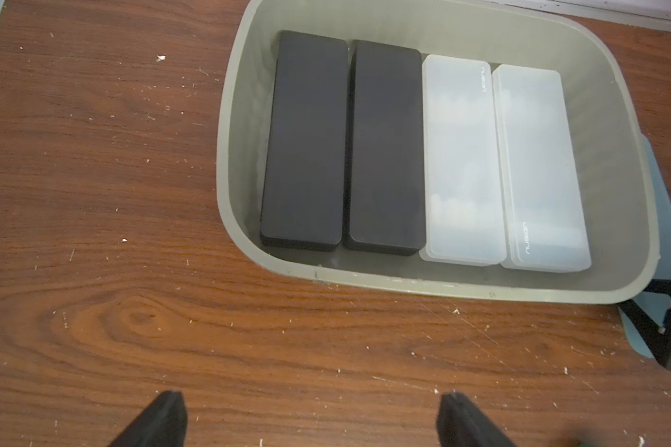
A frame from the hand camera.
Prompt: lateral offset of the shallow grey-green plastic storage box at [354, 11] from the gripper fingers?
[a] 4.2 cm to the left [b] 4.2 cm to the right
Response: [b]

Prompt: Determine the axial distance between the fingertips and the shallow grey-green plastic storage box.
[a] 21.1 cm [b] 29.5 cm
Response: [b]

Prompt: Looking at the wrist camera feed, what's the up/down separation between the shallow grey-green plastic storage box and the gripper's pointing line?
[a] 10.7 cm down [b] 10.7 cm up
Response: [b]

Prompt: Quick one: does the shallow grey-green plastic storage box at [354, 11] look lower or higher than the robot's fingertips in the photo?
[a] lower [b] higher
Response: [b]

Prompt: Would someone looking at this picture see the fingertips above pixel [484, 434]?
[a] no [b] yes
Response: [b]

